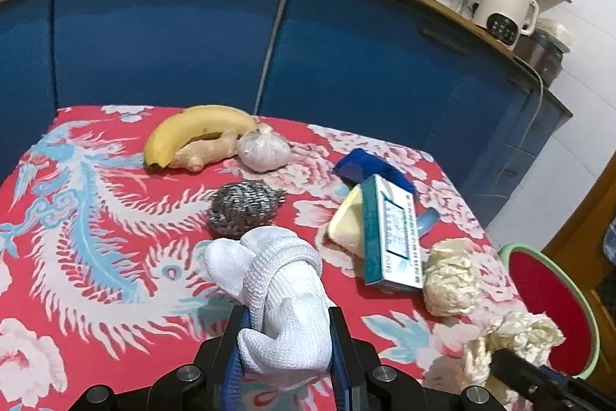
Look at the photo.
If a card slides sideways across the lens and the cream kettle at 506,13 is still visible after the garlic bulb at 262,149 is hidden, which side did the card come from, right or left? Answer: left
Held up as a printed transparency and seen from its reverse side, which side of the cream kettle at 506,13 would the garlic bulb at 262,149 be on, left or right? Answer: right
